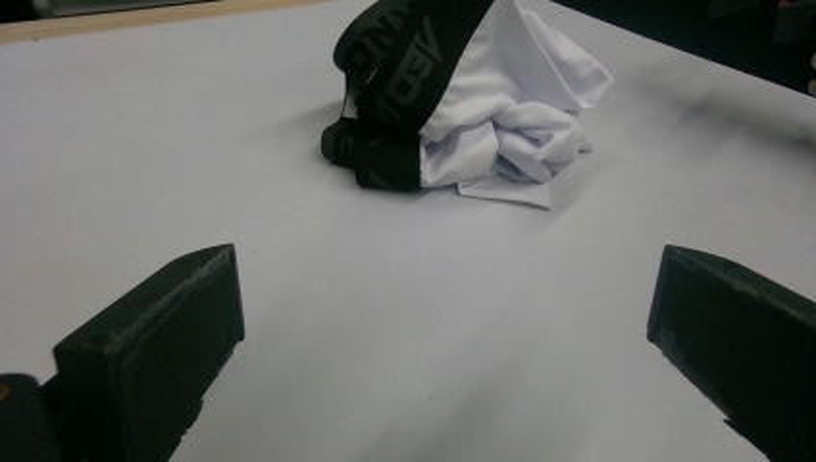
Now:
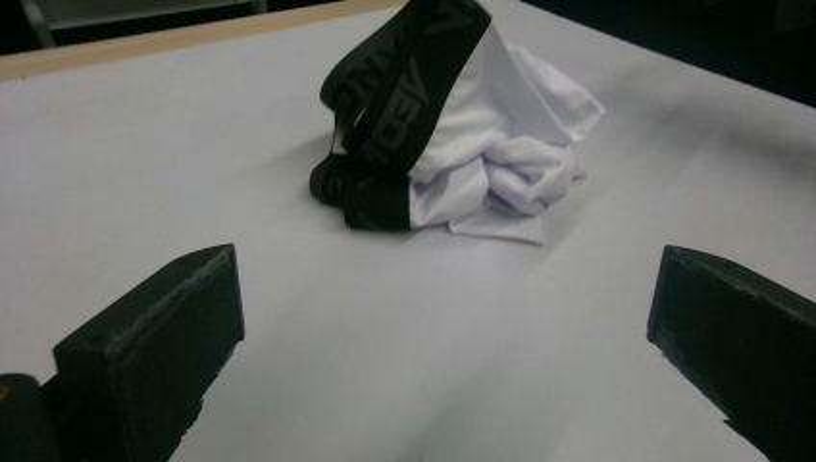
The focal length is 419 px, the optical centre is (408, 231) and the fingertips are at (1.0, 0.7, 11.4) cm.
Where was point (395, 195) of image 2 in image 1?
[406, 153]
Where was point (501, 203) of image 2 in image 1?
[509, 168]
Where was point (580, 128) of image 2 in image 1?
[589, 96]
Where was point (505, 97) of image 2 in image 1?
[515, 63]
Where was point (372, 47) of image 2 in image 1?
[386, 6]
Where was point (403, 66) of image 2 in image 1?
[417, 25]
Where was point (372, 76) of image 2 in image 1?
[386, 35]
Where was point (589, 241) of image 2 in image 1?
[596, 209]
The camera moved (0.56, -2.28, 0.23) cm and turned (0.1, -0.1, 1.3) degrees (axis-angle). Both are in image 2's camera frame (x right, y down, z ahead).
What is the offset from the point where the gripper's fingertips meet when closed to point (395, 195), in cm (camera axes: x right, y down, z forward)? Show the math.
Same point in image 1: (406, 153)
Lens distortion: small
With the camera's turn undone = (406, 153) rotated by (-0.1, 0.1, -1.3) degrees = (405, 154)
Parallax in y = 154 - 195 = -41 px
Pixels from centre = 154 - 231 = -77 px
Depth = (focal length * move down - pixels from centre * move ahead) / parallax = (419 * (-2.28) - (-77) * 0.23) / (-41) = (-955.32 - (-17.71)) / (-41) = -937.61 / (-41) = 22.9 cm
Right of the camera = (x - centre x) * depth / focal length = (395 - 408) * 22.9 / 419 = -0.7 cm
Down from the camera = (y - centre y) * depth / focal length = (195 - 231) * 22.9 / 419 = -2.0 cm
From the fingertips = (right, down, depth) - fingertips = (-0.7, -2.0, 22.9) - (1.0, 0.7, 11.4) = (-1.7, -2.7, 11.5) cm
Between the fingers? no
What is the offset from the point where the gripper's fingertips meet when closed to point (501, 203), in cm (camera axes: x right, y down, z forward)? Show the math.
Same point in image 1: (509, 168)
Lens distortion: small
With the camera's turn undone = (509, 168) rotated by (-0.1, 0.1, -1.3) degrees = (508, 166)
Parallax in y = 166 - 203 = -37 px
Pixels from centre = 166 - 231 = -65 px
Depth = (focal length * move down - pixels from centre * move ahead) / parallax = (419 * (-2.28) - (-65) * 0.23) / (-37) = (-955.32 - (-14.95)) / (-37) = -940.37 / (-37) = 25.4 cm
Right of the camera = (x - centre x) * depth / focal length = (501 - 408) * 25.4 / 419 = 5.6 cm
Down from the camera = (y - centre y) * depth / focal length = (203 - 231) * 25.4 / 419 = -1.7 cm
From the fingertips = (right, down, depth) - fingertips = (5.6, -1.7, 25.4) - (1.0, 0.7, 11.4) = (4.6, -2.4, 14.0) cm
Between the fingers? no
